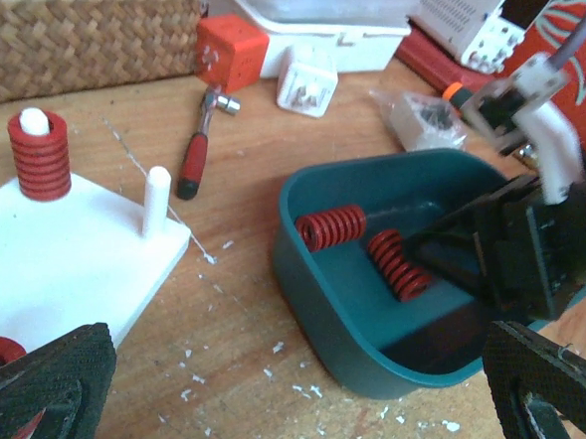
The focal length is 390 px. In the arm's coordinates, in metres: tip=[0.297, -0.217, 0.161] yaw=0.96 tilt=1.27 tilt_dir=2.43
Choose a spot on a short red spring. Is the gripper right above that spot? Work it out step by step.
Short red spring: pixel (324, 229)
Going straight down, the gripper lands: below the image
Error right in the image ≈ 0.057 m
Error up in the image ≈ 0.154 m
Image right, in the arm's axes = (cos(yaw), sin(yaw)) = (cos(0.96), sin(0.96)) = (0.574, 0.819)
Image up, in the arm's axes = (-sin(yaw), cos(yaw)) = (-0.819, 0.574)
Move = error right * image right + error up * image up = 0.057 * (0.574, 0.819) + 0.154 * (-0.819, 0.574) = (-0.093, 0.135) m
New position = tip + move = (0.297, -0.217) + (-0.093, 0.135) = (0.204, -0.082) m
Length of the move = sqrt((-0.093)^2 + 0.135^2) = 0.164 m
Lined up (within 0.02 m)? 0.164 >= 0.02, so no
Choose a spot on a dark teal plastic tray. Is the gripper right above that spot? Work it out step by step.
Dark teal plastic tray: pixel (398, 350)
Going straight down, the gripper lands: below the image
Error right in the image ≈ 0.119 m
Error up in the image ≈ 0.082 m
Image right, in the arm's axes = (cos(yaw), sin(yaw)) = (cos(0.96), sin(0.96)) = (0.574, 0.819)
Image up, in the arm's axes = (-sin(yaw), cos(yaw)) = (-0.819, 0.574)
Move = error right * image right + error up * image up = 0.119 * (0.574, 0.819) + 0.082 * (-0.819, 0.574) = (0.001, 0.145) m
New position = tip + move = (0.297, -0.217) + (0.001, 0.145) = (0.298, -0.072) m
Length of the move = sqrt(0.001^2 + 0.145^2) = 0.145 m
Lined up (within 0.02 m)? 0.145 >= 0.02, so no
